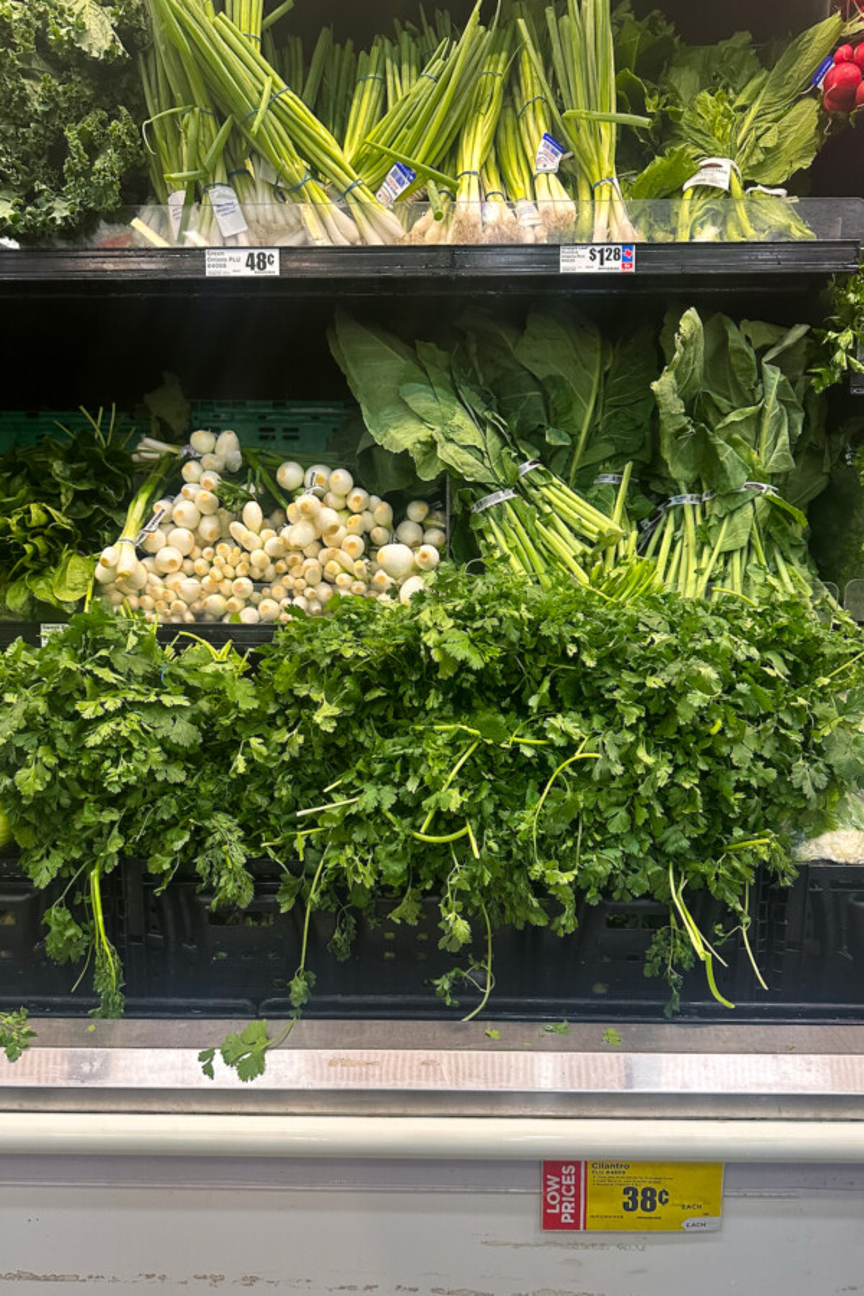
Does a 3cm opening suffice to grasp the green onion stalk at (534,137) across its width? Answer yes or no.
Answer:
no
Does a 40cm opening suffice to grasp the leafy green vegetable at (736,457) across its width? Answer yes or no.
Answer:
yes
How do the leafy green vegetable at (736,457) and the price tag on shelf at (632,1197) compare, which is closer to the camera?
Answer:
price tag on shelf
